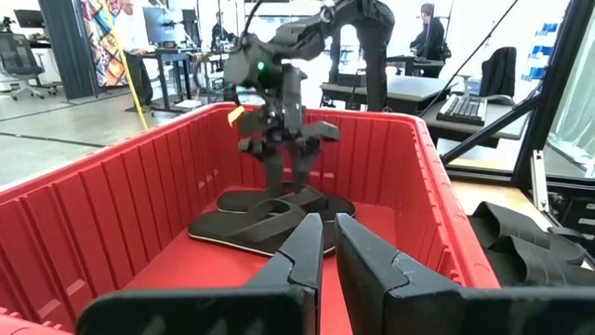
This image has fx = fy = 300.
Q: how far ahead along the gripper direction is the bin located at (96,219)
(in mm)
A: Roughly 237 mm.
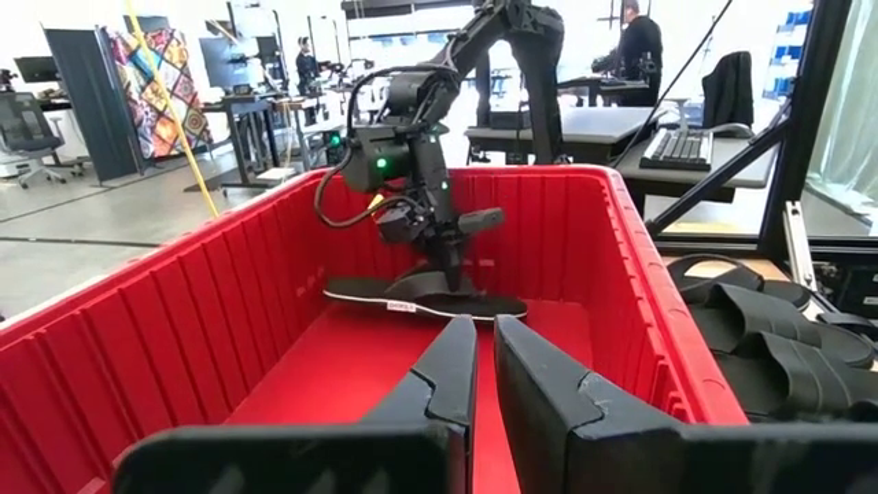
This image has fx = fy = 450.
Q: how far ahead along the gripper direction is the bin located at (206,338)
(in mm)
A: Roughly 285 mm.
